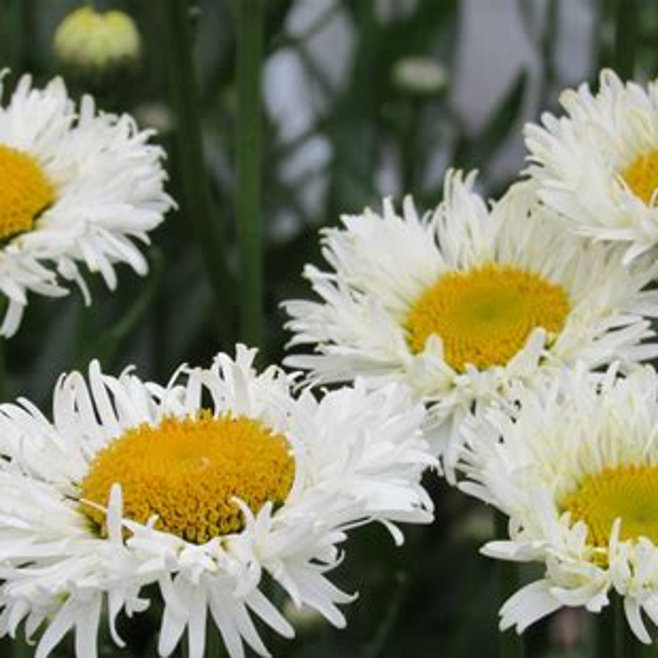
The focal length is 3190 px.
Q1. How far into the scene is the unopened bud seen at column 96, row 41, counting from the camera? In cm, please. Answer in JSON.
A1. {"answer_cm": 75.0}

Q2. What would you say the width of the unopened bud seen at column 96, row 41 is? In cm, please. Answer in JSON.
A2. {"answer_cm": 2.0}

